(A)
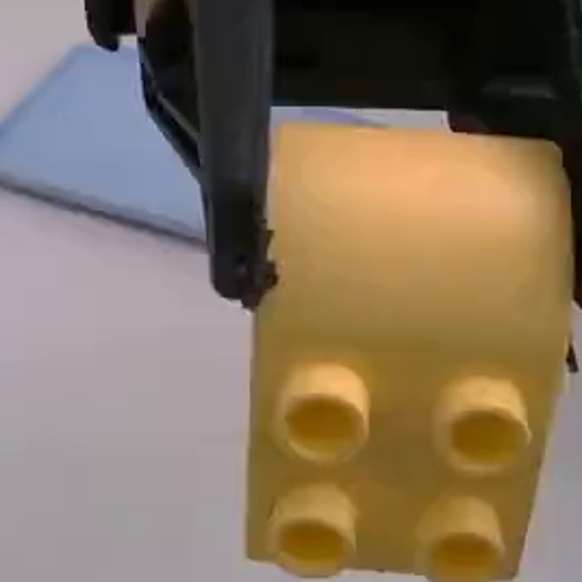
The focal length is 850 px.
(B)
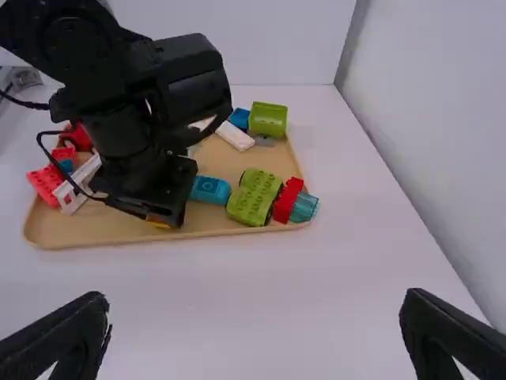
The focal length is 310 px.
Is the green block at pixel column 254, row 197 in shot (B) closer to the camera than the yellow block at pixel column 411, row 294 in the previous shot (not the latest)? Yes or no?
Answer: No.
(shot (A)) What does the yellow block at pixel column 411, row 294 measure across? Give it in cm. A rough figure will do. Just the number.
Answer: 3
